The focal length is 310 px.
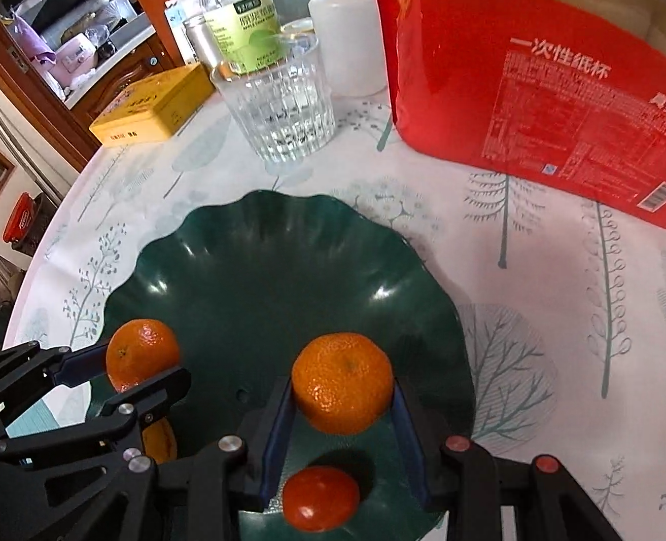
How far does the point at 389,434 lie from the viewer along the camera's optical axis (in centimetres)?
13.1

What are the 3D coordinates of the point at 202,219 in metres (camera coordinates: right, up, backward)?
(-0.087, 0.036, -0.193)

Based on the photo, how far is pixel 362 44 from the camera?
22.0cm

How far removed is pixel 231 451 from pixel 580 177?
252 mm

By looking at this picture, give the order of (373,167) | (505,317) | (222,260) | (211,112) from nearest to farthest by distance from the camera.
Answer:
(505,317), (222,260), (373,167), (211,112)

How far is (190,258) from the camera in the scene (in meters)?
0.194

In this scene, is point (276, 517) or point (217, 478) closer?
point (217, 478)

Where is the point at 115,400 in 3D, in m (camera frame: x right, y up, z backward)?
(-0.093, -0.052, -0.099)

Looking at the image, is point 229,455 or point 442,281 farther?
point 442,281

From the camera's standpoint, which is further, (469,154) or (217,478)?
(469,154)

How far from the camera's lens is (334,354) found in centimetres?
10.9

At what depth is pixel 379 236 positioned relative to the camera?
16.3cm

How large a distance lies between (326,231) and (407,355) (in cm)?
8.1

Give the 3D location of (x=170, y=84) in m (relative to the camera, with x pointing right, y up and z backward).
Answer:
(-0.193, 0.227, -0.285)

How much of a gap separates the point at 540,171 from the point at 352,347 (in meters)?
0.184

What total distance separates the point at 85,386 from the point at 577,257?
1.283 ft

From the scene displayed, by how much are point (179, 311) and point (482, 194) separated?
0.724ft

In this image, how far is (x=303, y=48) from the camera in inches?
9.75

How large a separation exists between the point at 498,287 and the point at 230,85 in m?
0.216

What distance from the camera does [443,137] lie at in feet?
0.624

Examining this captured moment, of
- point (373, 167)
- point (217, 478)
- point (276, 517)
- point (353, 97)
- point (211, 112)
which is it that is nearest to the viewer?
point (217, 478)

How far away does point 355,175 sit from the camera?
22.0 cm

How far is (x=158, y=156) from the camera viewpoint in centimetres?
29.2
